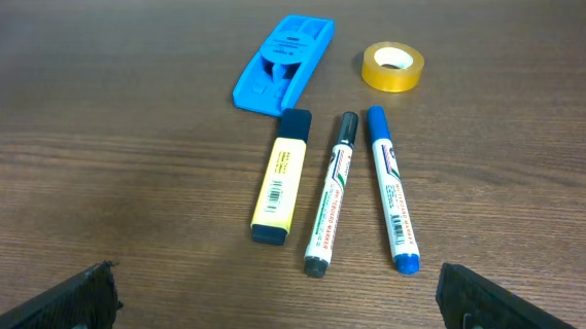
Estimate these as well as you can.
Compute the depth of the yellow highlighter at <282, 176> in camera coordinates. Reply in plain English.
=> I'd estimate 0.235 metres.
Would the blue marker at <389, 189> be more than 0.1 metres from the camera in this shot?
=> yes
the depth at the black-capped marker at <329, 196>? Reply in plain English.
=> Estimated at 0.230 metres.
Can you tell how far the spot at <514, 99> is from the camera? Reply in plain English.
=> Estimated at 0.306 metres.
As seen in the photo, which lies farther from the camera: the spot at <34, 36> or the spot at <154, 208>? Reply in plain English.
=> Looks like the spot at <34, 36>.
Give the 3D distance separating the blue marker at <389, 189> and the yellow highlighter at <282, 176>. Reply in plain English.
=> 0.074 metres
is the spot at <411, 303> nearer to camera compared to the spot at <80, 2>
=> yes
